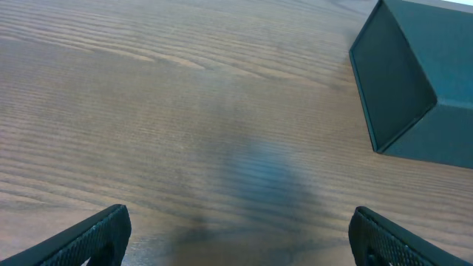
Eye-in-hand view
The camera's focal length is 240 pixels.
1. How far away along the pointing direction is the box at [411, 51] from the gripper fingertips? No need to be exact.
approximately 17 cm
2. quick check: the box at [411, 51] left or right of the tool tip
right
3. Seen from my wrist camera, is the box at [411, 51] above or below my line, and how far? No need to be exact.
4 cm up
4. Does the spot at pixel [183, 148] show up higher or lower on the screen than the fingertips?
higher
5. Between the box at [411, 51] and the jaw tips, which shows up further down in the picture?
the jaw tips
